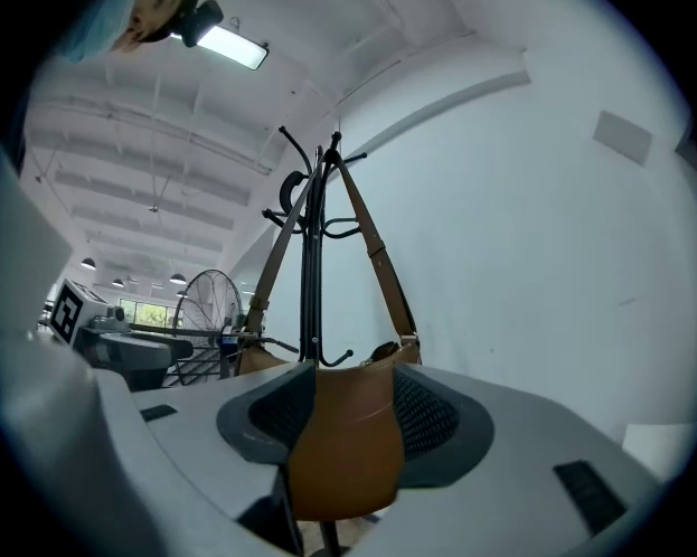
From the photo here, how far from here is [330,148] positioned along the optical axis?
0.309 meters

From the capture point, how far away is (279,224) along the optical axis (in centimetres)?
36.5

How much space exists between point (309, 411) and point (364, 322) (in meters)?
0.635

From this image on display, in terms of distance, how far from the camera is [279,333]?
124.3 centimetres

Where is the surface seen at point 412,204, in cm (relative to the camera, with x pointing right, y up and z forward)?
(27.3, 31.9, 66.2)

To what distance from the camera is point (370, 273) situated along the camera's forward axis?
0.743m

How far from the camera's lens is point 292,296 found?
1189 millimetres

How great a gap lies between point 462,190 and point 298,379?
74.2 centimetres

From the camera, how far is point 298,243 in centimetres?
127.2

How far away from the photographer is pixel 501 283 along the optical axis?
0.402 metres

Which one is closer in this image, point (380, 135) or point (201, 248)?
point (380, 135)

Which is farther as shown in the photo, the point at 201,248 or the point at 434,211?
the point at 201,248

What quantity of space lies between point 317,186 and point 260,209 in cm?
221.9

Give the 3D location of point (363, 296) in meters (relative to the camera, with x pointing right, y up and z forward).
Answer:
(0.065, -0.083, 0.747)

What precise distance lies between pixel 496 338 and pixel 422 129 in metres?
1.008

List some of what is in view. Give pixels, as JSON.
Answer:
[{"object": "bag", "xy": [341, 455]}]

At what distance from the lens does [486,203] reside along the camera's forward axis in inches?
18.07

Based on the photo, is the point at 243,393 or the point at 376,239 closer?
the point at 243,393
